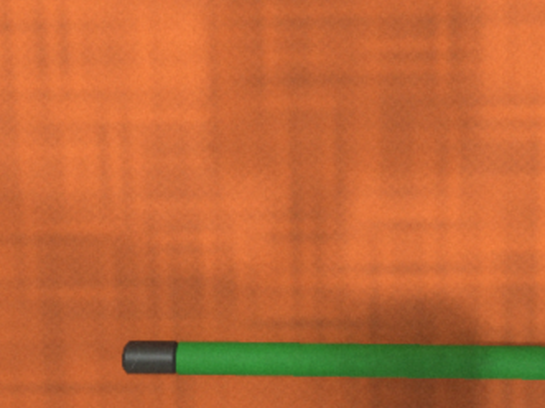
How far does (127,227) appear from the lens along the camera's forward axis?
0.192 metres

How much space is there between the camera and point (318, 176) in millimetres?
185

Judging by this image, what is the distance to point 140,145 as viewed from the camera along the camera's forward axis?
187mm

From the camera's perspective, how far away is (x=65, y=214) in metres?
0.192

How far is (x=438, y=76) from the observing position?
0.178m

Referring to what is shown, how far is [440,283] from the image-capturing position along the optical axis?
0.188 m

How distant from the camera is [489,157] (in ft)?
0.594
